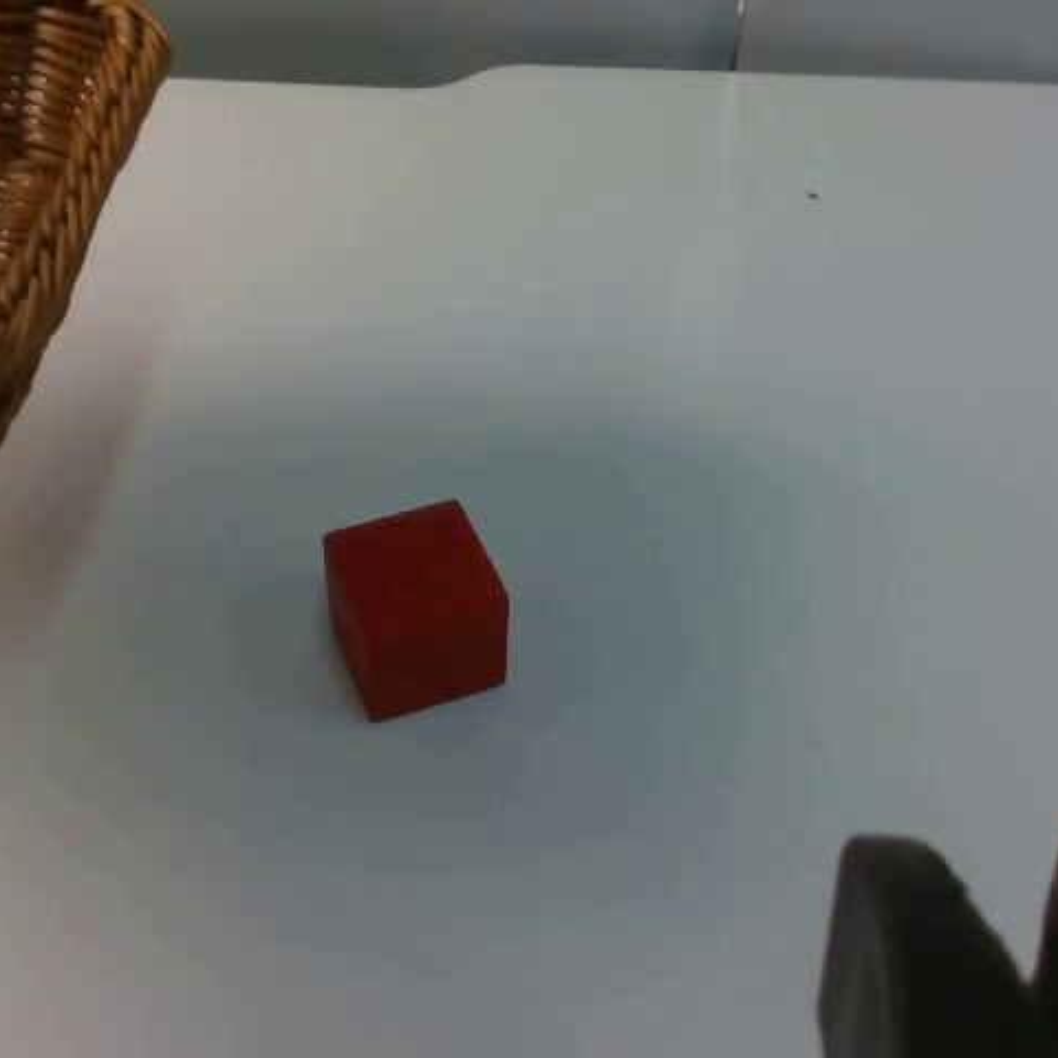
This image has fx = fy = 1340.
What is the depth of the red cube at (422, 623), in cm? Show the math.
Actual size ≈ 6.7 cm
Opposite edges: (390, 517), (447, 702)
Size in pixels = √((447 − 390)² + (702 − 517)²) = 194 px
Distance = focal length × actual size / size in pixels = 1340 × 6.7 / 194 = 46.3 cm
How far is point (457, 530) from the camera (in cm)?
45.4
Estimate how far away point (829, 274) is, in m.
0.632
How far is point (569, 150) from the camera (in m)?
0.705
